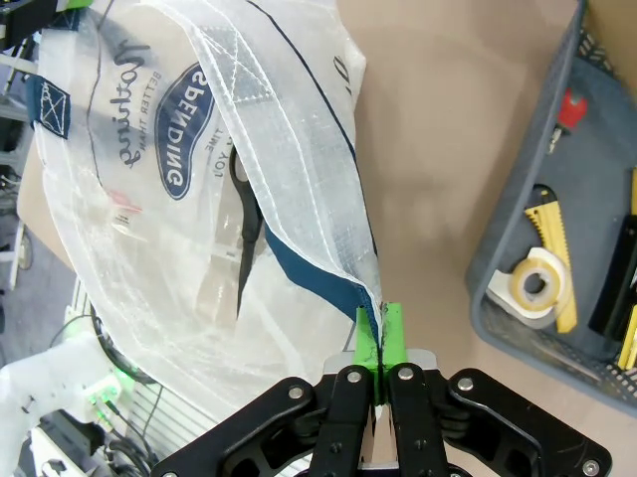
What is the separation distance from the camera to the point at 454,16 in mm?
325

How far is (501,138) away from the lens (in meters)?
0.316

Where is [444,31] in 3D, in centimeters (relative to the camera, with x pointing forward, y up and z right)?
(32.9, 23.8, 14.3)

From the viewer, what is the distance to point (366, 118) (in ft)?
1.160

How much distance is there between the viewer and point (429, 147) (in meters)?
0.336

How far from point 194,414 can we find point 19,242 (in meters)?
2.560

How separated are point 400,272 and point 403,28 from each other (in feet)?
0.872

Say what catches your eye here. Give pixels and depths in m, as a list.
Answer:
- yellow utility knife (553,239): 0.279 m
- tape roll (537,289): 0.292 m

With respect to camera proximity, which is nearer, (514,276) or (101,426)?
(514,276)

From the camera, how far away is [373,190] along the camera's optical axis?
1.153ft

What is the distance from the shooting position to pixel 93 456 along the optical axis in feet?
2.235

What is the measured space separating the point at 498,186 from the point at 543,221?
2.28 inches

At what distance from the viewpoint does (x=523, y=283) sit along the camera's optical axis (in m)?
0.288

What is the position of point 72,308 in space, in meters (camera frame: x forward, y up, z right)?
(0.694, -0.135, -0.548)

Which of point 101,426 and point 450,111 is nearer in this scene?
point 450,111

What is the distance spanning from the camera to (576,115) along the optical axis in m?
0.273

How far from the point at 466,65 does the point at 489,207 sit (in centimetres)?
15.3
